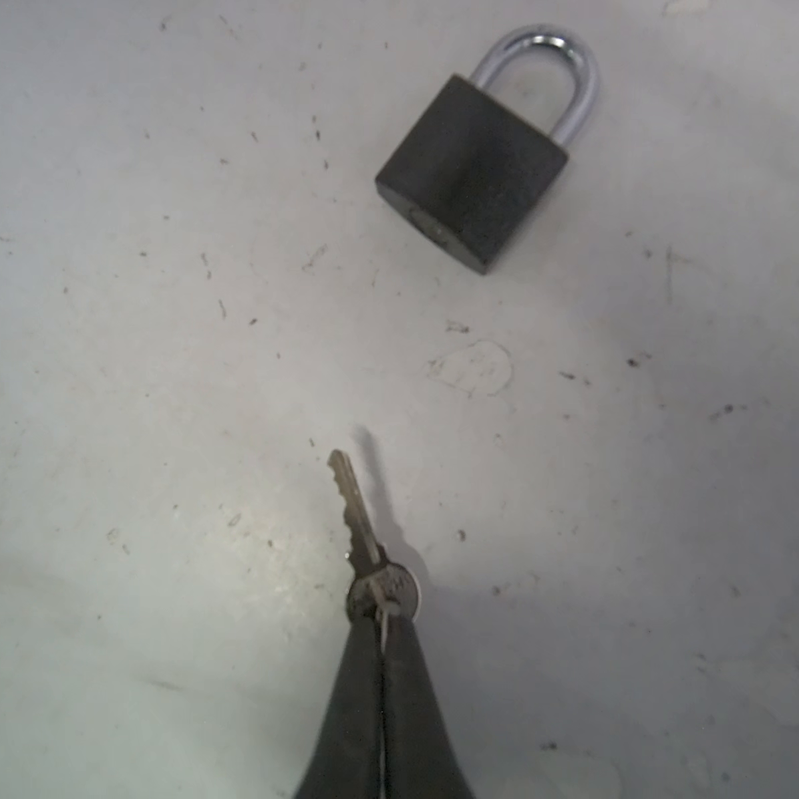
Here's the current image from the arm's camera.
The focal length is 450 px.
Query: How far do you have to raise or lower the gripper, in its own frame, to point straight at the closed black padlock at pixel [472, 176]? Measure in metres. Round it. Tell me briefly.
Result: Go 0.08 metres up.
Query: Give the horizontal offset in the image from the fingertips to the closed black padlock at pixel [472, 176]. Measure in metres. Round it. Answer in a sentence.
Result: The left/right gap between the gripper fingers and the closed black padlock at pixel [472, 176] measures 0.02 metres to the right.
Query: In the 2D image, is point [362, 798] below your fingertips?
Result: Yep.
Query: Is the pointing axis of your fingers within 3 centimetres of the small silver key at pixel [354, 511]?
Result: Yep.
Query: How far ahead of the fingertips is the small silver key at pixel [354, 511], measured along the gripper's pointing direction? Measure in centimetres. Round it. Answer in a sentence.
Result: The remaining forward travel before the fingers are even with the small silver key at pixel [354, 511] is 2 centimetres.
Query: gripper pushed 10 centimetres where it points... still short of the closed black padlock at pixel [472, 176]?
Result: Nope.
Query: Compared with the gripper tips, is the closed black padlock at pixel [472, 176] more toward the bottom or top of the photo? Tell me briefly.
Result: The closed black padlock at pixel [472, 176] is nearer the top of the photo than the gripper tips.
